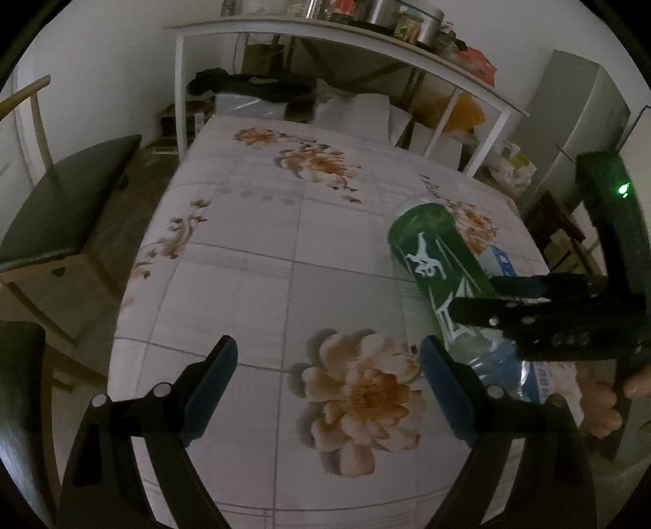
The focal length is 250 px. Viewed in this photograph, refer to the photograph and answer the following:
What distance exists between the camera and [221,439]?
12.1 cm

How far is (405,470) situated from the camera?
0.13 metres

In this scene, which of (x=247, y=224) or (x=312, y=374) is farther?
(x=247, y=224)

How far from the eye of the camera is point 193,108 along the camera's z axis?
0.93 meters

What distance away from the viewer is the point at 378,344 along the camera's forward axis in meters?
0.19

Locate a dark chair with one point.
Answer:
(65, 204)

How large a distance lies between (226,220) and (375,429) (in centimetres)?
22.4

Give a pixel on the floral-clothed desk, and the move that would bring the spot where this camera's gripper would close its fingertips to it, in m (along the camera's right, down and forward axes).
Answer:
(252, 261), offset (-0.062, -0.047, 0.078)

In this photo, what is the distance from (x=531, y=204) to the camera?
1.27 m

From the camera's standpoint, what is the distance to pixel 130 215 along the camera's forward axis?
82.8 centimetres

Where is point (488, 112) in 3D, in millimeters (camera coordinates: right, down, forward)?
(1266, -1261, 1332)

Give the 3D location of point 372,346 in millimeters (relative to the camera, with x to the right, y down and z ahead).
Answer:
(37, 55, 187)

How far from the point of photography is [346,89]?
1268mm

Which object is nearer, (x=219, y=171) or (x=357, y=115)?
(x=219, y=171)

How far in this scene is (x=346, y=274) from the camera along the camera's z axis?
8.82 inches

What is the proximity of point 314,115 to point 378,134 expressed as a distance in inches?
15.17

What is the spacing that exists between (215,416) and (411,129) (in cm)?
165.1

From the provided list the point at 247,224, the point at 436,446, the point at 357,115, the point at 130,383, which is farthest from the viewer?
the point at 357,115

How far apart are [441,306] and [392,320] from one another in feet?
0.15
